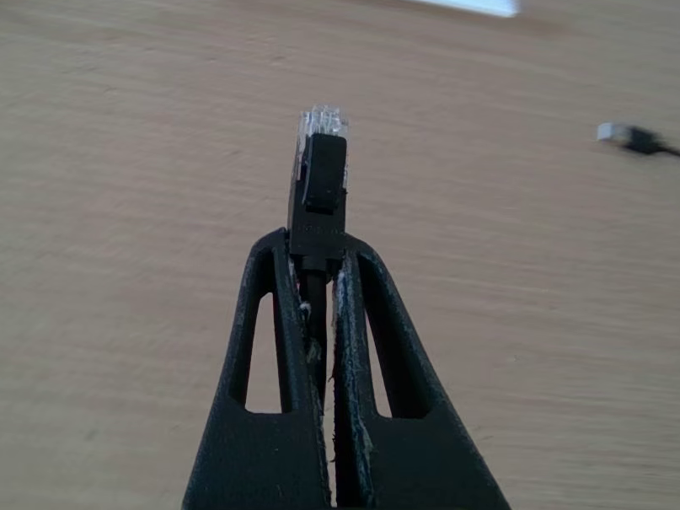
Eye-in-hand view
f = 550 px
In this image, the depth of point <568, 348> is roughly 30 centimetres.
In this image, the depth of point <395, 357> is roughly 10 centimetres.
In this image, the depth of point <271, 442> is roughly 8 centimetres.
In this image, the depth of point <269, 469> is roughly 7 centimetres.
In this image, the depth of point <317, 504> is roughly 7 centimetres.
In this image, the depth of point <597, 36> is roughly 38 centimetres.
